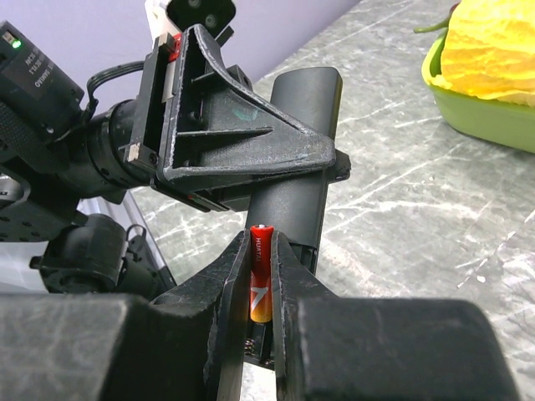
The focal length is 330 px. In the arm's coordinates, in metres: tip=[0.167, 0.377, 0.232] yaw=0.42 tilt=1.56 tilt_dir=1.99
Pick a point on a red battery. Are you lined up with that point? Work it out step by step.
Red battery: pixel (261, 233)
Spot straight below the gripper: (360, 354)
Offset right in the image ≈ 0.005 m, after correcting for the viewing angle (in raw pixels, the point is left of the landing spot)
Offset up in the image ≈ -0.003 m
Image right, in the arm's axes = (cos(yaw), sin(yaw)) = (cos(0.42), sin(0.42)) = (0.913, 0.408)
Image up, in the arm's axes = (-sin(yaw), cos(yaw)) = (-0.408, 0.913)
Move = offset right · image right + offset up · image up = 0.005 · (0.913, 0.408) + (-0.003) · (-0.408, 0.913) = (0.006, -0.001) m
Goal = tip + move = (0.167, 0.377) + (0.006, -0.001) = (0.173, 0.376) m
Distance to move = √(0.006² + (-0.001)²) = 0.006 m
Lined up (within 0.02 m)? 0.006 < 0.02, so yes
